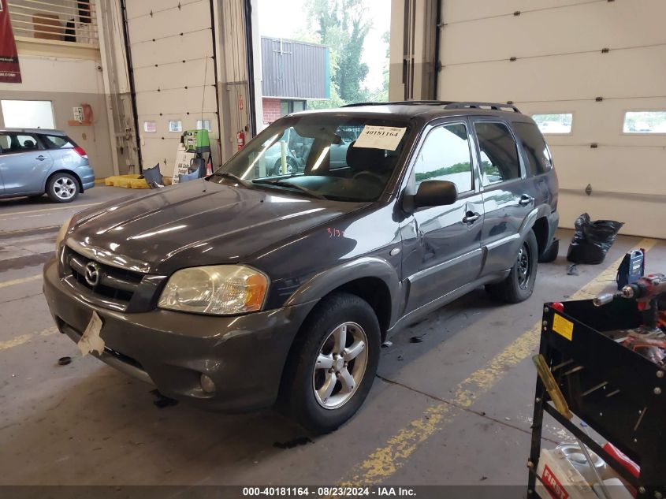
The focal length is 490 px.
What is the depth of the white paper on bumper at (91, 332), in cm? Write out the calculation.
Edges: (95, 311), (99, 355)
True size ≈ 20.6 cm
Apparent size = √((99 - 95)² + (355 - 311)²) = 44 px
Distance = focal length × true size / apparent size = 490 × 20.6 / 44 = 229.4 cm
